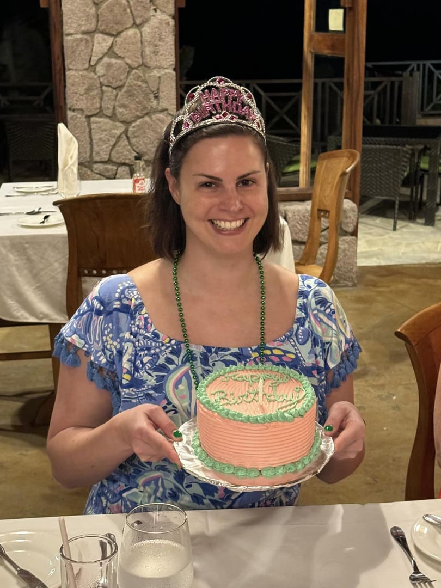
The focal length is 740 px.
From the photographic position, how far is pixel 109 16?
471 centimetres

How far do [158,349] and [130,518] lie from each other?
529 mm

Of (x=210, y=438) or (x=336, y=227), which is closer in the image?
(x=210, y=438)

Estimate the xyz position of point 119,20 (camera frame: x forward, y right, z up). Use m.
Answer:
(4.73, -0.64, 1.74)

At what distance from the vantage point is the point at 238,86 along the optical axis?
1.48 m

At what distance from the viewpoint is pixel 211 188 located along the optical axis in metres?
1.43

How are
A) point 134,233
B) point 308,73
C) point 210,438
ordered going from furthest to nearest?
point 308,73 → point 134,233 → point 210,438

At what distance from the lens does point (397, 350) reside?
4.20 meters

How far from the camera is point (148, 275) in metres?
1.55

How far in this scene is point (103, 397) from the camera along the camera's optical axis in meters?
1.46

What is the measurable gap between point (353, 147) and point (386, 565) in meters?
4.31

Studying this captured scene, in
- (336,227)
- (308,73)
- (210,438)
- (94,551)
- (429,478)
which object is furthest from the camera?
(308,73)

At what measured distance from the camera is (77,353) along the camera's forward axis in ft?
4.72

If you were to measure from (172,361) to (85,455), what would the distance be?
0.24 meters

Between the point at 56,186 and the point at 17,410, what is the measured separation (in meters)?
1.48

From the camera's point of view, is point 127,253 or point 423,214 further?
point 423,214

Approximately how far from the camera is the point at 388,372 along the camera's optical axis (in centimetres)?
389

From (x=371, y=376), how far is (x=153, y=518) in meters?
2.98

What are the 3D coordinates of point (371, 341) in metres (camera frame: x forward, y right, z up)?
(4.32, 0.88, -0.28)

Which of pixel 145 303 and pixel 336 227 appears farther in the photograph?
pixel 336 227

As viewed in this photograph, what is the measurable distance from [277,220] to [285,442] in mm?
668

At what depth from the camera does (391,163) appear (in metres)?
6.66

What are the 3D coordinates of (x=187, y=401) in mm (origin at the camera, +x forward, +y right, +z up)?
(1447, -64, -209)
